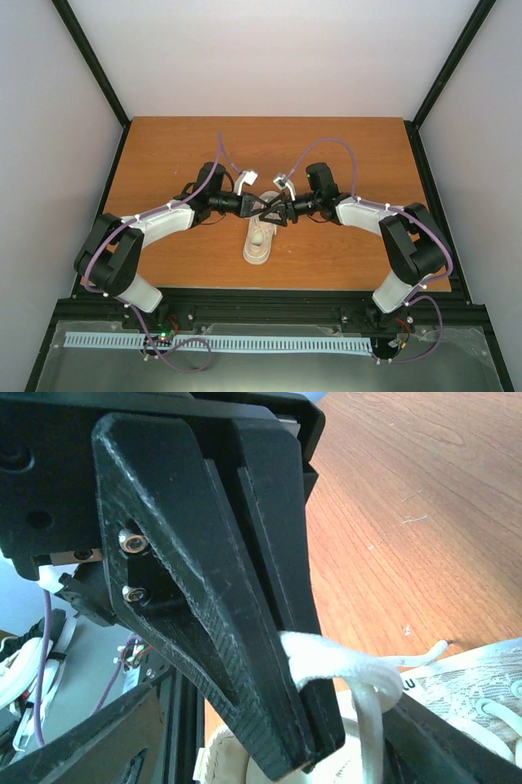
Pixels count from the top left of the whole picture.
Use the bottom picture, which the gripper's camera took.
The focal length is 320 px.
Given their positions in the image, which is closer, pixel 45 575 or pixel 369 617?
pixel 369 617

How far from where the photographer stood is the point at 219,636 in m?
0.063

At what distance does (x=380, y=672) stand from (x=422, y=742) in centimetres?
1.7

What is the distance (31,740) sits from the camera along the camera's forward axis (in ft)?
1.921

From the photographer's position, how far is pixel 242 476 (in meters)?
0.073

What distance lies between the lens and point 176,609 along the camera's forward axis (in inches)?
3.95

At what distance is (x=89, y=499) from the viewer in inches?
3.19

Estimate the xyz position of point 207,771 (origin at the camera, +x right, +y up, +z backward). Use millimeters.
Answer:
(-27, -92, -159)

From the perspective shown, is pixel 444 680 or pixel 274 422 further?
pixel 444 680

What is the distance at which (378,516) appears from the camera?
300 millimetres

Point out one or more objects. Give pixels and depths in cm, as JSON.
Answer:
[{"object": "shoe", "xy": [490, 698], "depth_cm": 13.1}]

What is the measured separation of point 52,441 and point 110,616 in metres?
0.362

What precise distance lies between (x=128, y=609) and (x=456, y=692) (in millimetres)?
136

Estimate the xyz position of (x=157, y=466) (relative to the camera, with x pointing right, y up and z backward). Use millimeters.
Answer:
(-21, 24, -64)

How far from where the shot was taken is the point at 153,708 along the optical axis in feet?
0.290

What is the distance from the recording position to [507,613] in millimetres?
187

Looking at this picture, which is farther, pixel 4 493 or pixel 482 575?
pixel 482 575

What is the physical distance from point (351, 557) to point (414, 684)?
0.545 ft
